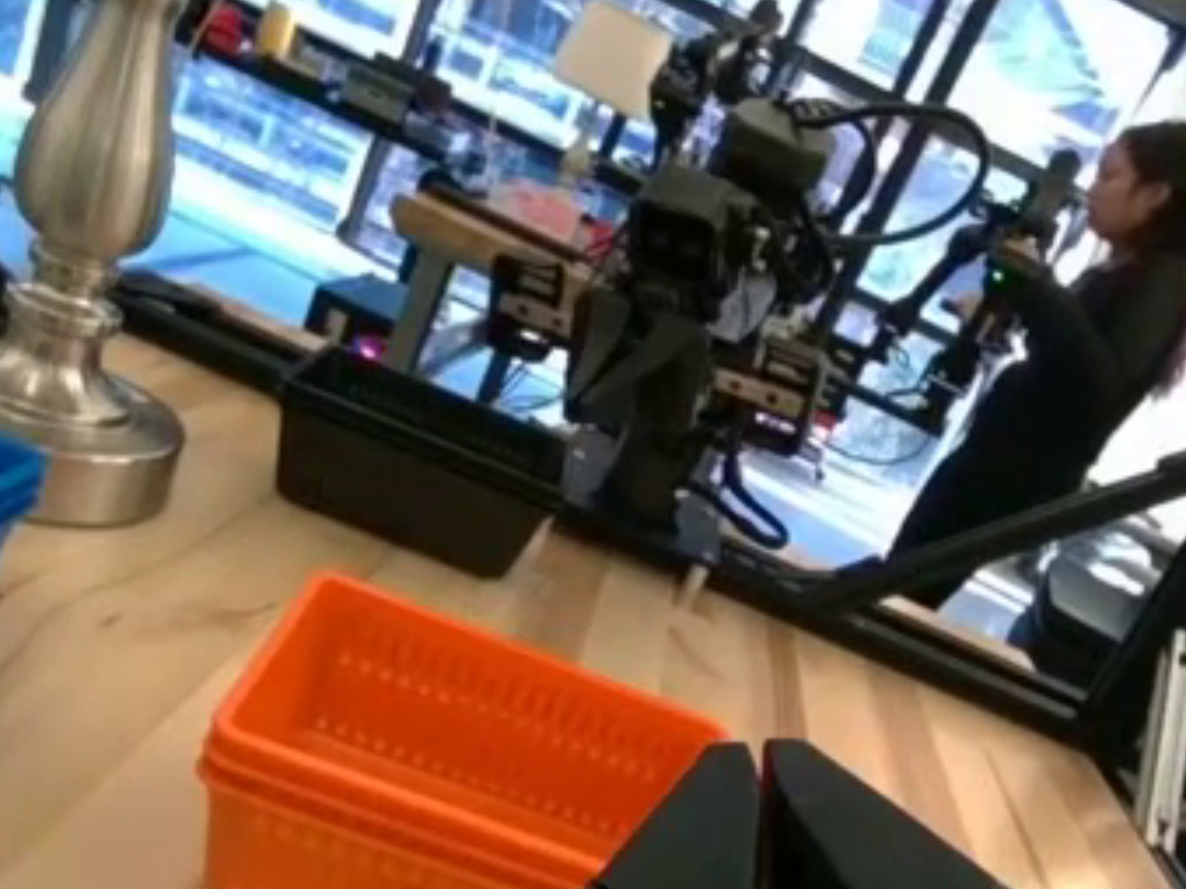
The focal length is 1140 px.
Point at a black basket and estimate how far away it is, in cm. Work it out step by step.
Pixel: (411, 463)
Edges: (286, 413), (546, 515)
Apparent size = √((546 − 286)² + (515 − 413)²) = 279 px
True size ≈ 14.5 cm
Depth = focal length × true size ÷ apparent size = 1140 × 14.5 ÷ 279 = 59.2 cm
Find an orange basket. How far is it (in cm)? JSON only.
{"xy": [442, 729], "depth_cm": 38.0}
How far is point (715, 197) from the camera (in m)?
0.55
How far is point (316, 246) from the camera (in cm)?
422.5
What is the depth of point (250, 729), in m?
0.31
